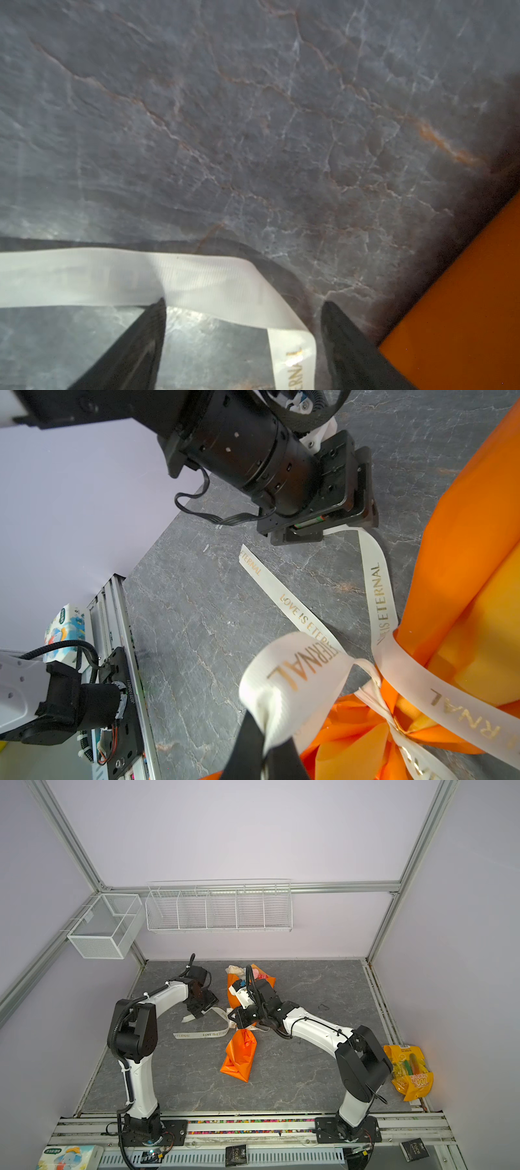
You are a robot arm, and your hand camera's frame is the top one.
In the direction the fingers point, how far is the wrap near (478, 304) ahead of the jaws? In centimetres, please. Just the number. 1.2
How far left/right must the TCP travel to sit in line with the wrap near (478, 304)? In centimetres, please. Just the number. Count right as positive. +12.2
